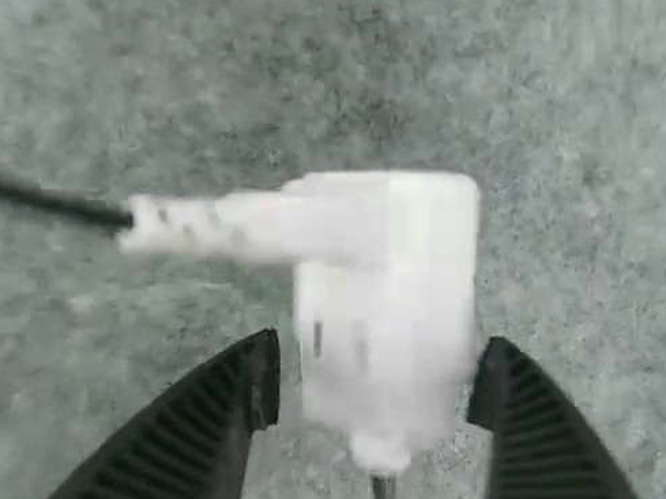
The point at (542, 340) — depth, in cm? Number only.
17.1

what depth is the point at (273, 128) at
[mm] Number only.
152

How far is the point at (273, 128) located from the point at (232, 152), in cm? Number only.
1.2

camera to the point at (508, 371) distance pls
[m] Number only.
0.121

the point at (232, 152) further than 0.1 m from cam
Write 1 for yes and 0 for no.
1

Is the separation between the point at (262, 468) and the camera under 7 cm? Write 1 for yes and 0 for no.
0

